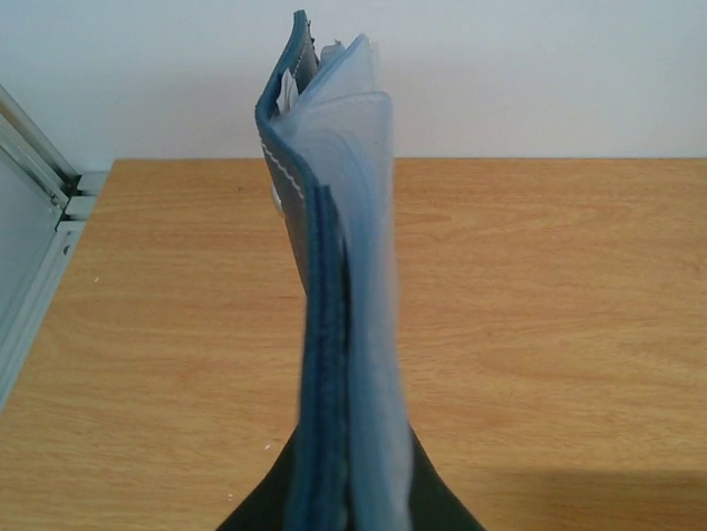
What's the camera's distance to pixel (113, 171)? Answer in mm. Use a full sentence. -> The z-distance from the camera to pixel (113, 171) is 405 millimetres.
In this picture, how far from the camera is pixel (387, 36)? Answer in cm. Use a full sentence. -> The camera sees pixel (387, 36) at a depth of 29.6 centimetres.
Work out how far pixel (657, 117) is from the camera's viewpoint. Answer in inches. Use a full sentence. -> The estimated depth of pixel (657, 117) from the camera is 13.6 inches.
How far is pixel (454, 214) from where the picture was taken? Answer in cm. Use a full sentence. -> Measured from the camera, pixel (454, 214) is 35.9 centimetres away.
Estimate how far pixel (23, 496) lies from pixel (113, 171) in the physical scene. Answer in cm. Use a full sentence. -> The real-world distance between pixel (113, 171) and pixel (23, 496) is approximately 27.0 centimetres.
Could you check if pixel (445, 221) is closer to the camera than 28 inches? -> Yes
